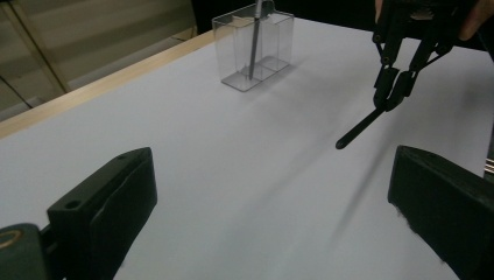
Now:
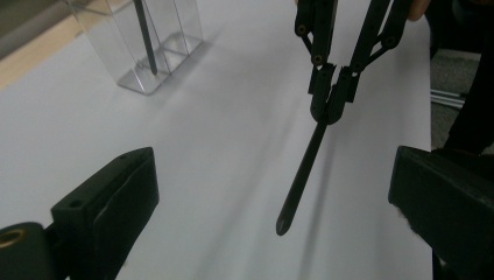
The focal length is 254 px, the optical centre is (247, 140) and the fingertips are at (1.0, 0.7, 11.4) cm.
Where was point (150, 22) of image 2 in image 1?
[260, 41]
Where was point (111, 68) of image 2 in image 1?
[222, 68]
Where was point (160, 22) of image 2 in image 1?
[264, 45]
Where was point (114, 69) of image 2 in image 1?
[224, 70]
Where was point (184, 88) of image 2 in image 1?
[270, 92]
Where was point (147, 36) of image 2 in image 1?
[254, 51]
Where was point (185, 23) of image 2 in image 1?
[281, 49]
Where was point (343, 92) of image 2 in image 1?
[401, 88]
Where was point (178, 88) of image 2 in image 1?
[266, 91]
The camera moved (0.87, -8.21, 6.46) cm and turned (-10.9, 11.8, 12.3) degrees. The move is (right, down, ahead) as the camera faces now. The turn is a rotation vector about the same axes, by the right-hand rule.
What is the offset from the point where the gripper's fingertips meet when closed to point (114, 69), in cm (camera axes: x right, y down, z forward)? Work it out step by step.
In image 1: (224, 70)
Lens distortion: small
Corrected for the turn = (224, 70) rotated by (10.9, -11.8, -12.3) degrees = (144, 23)
Shift in y = 23 - 69 = -46 px
Pixels from centre = 23 - 140 = -117 px
Depth = (focal length * move down - pixels from centre * move ahead) / shift = (254 * (-8.21) - (-117) * 6.46) / (-46) = (-2085.34 - (-755.82)) / (-46) = -1329.52 / (-46) = 28.9 cm
Right of the camera = (x - centre x) * depth / focal length = (114 - 247) * 28.9 / 254 = -15.1 cm
Down from the camera = (y - centre y) * depth / focal length = (69 - 140) * 28.9 / 254 = -8.1 cm
From the fingertips = (right, down, depth) - fingertips = (-15.1, -8.1, 28.9) - (1.0, 0.7, 11.4) = (-16.1, -8.8, 17.5) cm
Between the fingers? no
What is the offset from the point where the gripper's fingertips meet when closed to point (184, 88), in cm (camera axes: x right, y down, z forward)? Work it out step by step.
In image 1: (270, 92)
Lens distortion: small
Corrected for the turn = (270, 92) rotated by (10.9, -11.8, -12.3) degrees = (201, 41)
Shift in y = 41 - 88 = -47 px
Pixels from centre = 41 - 140 = -99 px
Depth = (focal length * move down - pixels from centre * move ahead) / shift = (254 * (-8.21) - (-99) * 6.46) / (-47) = (-2085.34 - (-639.54)) / (-47) = -1445.8 / (-47) = 30.8 cm
Right of the camera = (x - centre x) * depth / focal length = (184 - 247) * 30.8 / 254 = -7.6 cm
Down from the camera = (y - centre y) * depth / focal length = (88 - 140) * 30.8 / 254 = -6.3 cm
From the fingertips = (right, down, depth) - fingertips = (-7.6, -6.3, 30.8) - (1.0, 0.7, 11.4) = (-8.6, -7.0, 19.4) cm
Between the fingers? no
